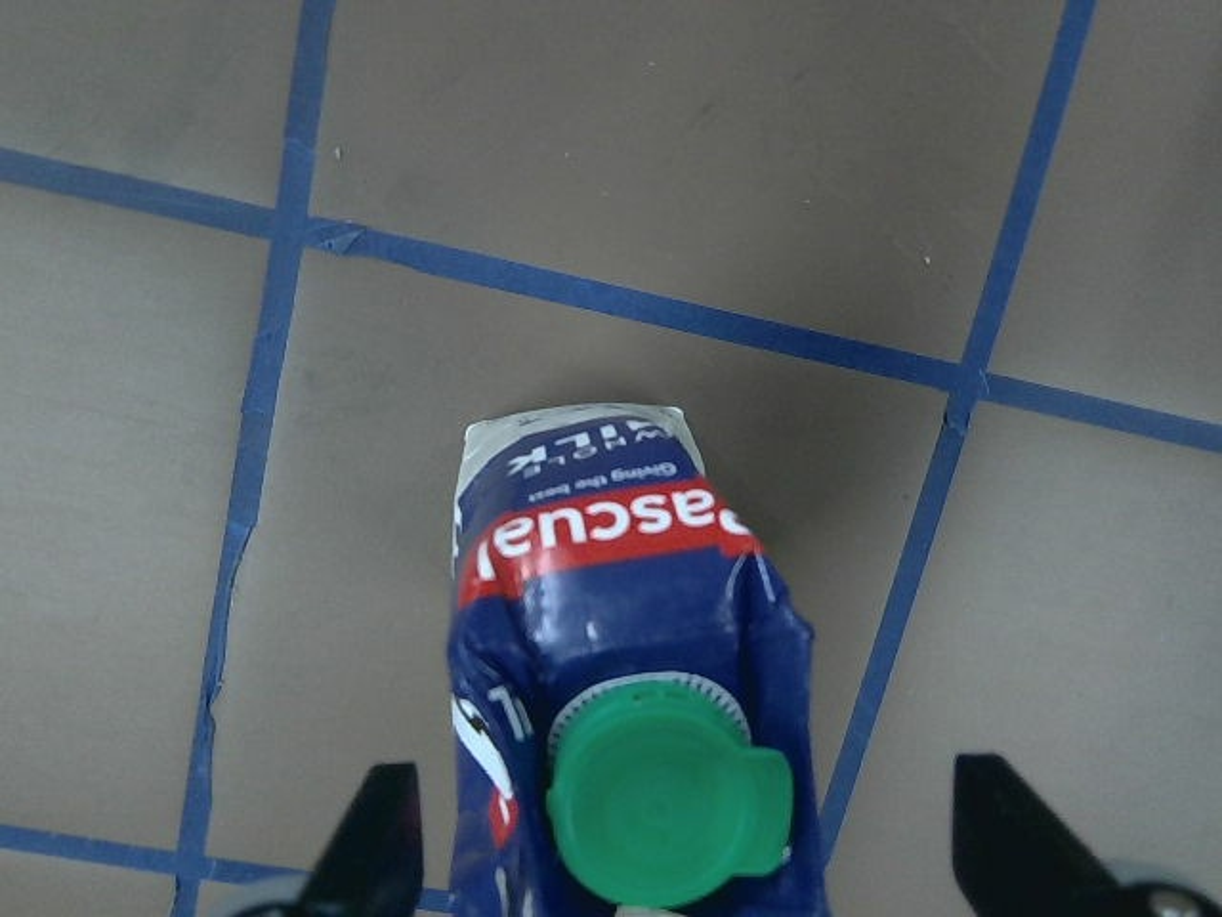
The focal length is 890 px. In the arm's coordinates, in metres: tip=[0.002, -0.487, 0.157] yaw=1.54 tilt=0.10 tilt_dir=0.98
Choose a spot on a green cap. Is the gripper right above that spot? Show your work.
Green cap: pixel (667, 795)
Where the gripper would land: (680, 778)
Offset right in the image ≈ -0.006 m
Offset up in the image ≈ 0.015 m
Image right, in the arm's axes = (cos(yaw), sin(yaw)) = (cos(1.54), sin(1.54)) = (0.031, 1.000)
Image up, in the arm's axes = (-sin(yaw), cos(yaw)) = (-1.000, 0.031)
Move = offset right × image right + offset up × image up = -0.006 × (0.031, 1.000) + 0.015 × (-1.000, 0.031) = (-0.015, -0.006) m
Target = tip + move = (0.002, -0.487) + (-0.015, -0.006) = (-0.013, -0.493) m
Length of the move = √((-0.015)² + (-0.006)²) = 0.016 m
Lined up (within 0.02 m)? 0.016 < 0.02, so yes
